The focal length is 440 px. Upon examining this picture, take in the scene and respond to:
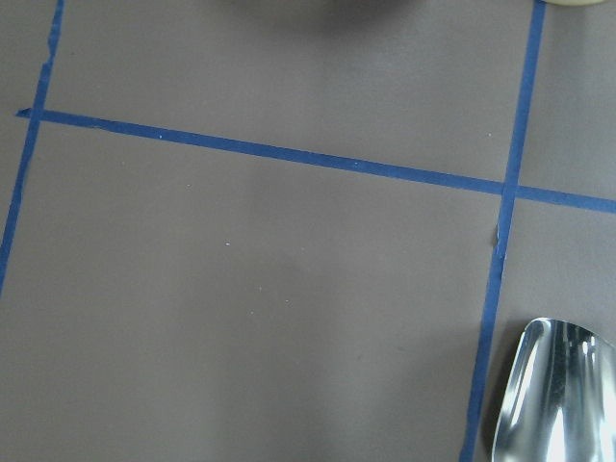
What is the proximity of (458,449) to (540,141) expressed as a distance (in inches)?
9.73

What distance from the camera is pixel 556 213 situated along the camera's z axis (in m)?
0.347

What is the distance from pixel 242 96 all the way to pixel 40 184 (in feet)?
0.612

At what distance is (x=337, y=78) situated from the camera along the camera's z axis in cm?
36.7

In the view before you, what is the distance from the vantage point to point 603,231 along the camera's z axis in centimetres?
34.4

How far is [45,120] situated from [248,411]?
0.979 ft

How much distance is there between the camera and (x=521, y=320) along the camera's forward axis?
1.125 ft

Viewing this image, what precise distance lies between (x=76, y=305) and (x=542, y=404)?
14.58 inches

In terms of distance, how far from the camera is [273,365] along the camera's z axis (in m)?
0.354

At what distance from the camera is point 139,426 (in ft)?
1.172

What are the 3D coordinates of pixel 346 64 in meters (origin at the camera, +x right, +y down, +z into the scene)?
(0.031, -0.137, 0.367)

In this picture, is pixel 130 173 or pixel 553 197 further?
pixel 130 173

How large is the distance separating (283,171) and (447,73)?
155mm

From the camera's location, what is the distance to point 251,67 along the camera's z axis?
0.372m

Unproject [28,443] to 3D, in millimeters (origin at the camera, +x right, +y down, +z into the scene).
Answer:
(-230, 175, 363)

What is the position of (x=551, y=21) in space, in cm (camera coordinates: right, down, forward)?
(19.6, -16.8, 35.8)

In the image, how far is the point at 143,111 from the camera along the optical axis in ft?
1.233

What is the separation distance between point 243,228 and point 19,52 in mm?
253

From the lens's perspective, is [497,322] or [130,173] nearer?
[497,322]

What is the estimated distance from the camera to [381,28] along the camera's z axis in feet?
1.205
